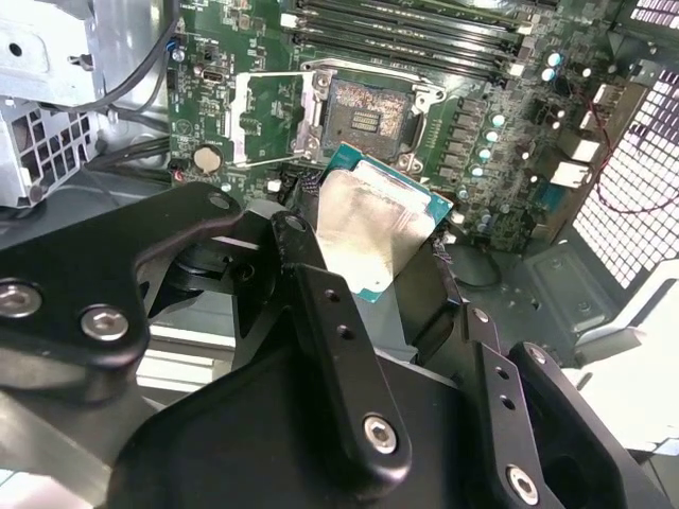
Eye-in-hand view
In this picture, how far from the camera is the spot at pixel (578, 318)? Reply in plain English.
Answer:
That's 25.7cm.
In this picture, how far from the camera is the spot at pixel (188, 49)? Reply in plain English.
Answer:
That's 28.2cm.
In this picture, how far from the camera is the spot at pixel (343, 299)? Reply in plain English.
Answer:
That's 8.8cm.
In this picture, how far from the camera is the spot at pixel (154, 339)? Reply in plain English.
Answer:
That's 23.0cm.
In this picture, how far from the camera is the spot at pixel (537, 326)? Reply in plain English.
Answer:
That's 28.5cm.
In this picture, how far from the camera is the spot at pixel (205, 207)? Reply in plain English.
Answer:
That's 9.9cm.
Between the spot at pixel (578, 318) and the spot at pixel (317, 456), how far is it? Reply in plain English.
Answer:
24.7cm
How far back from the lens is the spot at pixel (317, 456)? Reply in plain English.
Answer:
6.3cm, roughly.
